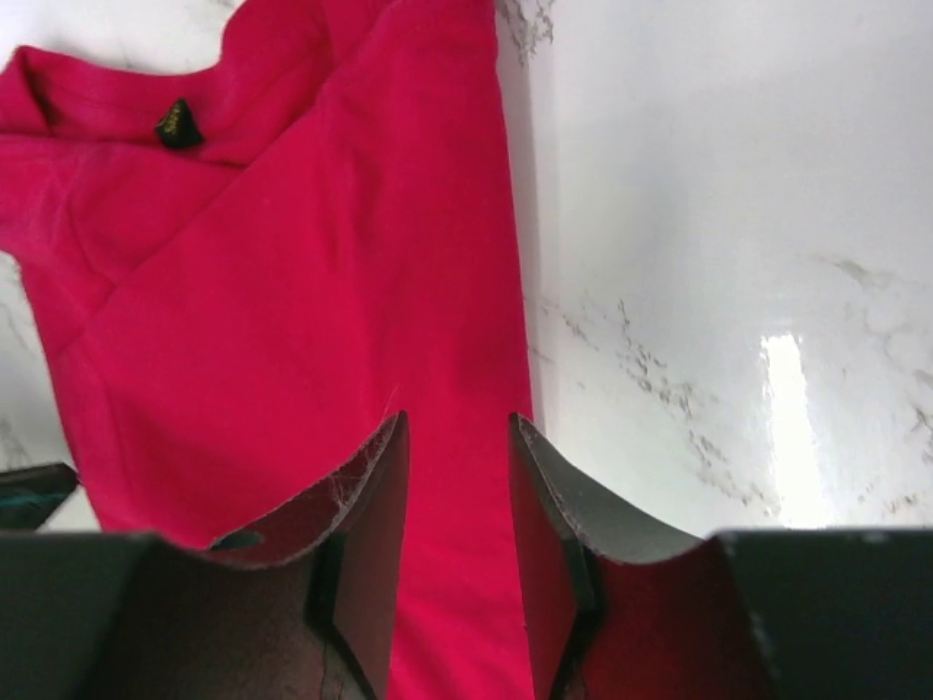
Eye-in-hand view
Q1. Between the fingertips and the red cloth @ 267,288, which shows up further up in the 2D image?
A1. The red cloth @ 267,288

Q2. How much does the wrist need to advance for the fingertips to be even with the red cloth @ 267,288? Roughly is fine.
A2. 7 centimetres

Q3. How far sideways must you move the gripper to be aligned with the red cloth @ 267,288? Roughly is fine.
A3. Left by 7 centimetres

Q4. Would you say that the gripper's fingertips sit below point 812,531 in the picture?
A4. No

